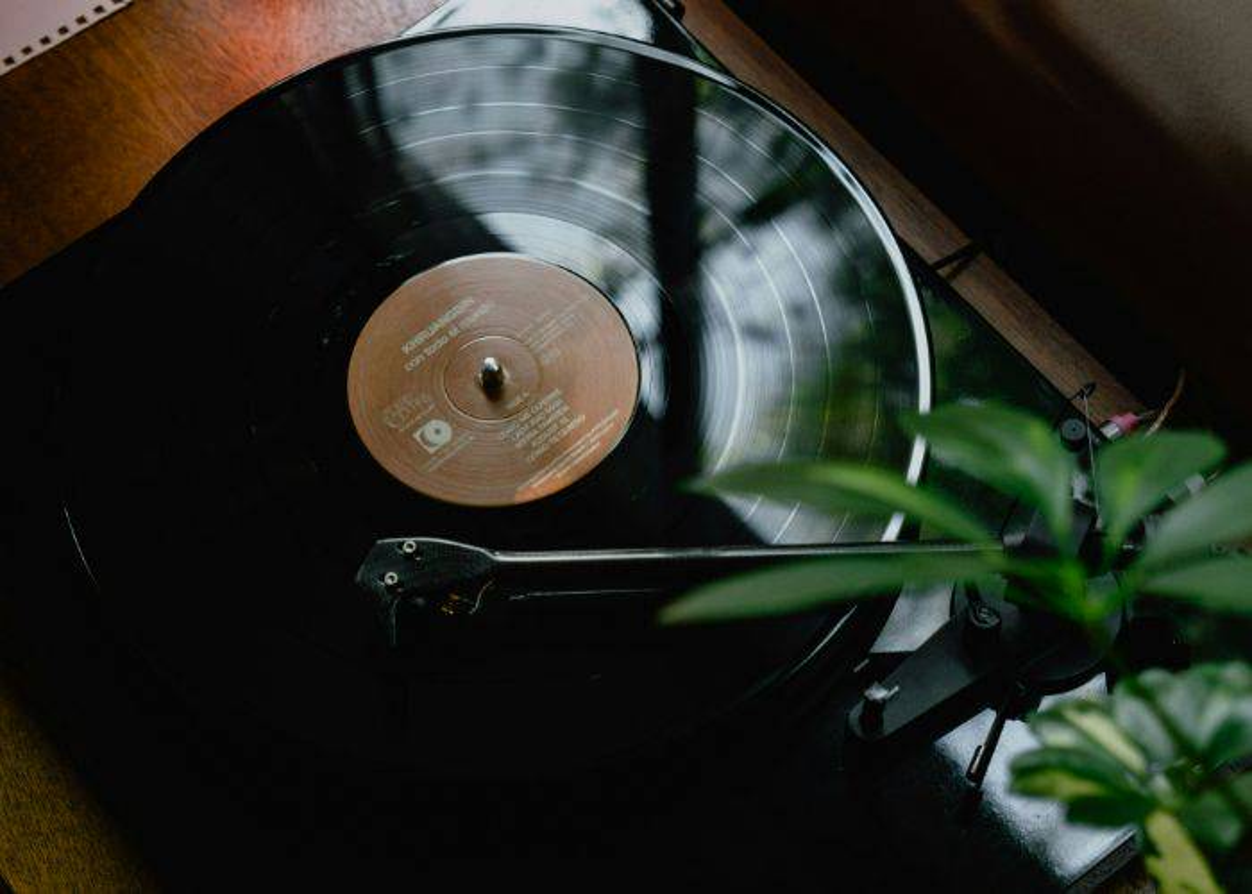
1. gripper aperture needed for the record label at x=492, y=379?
Around 10.6 cm.
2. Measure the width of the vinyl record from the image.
Around 30.4 cm.
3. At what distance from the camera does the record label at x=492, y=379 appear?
Around 61.9 cm.
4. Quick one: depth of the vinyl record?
Around 62.5 cm.
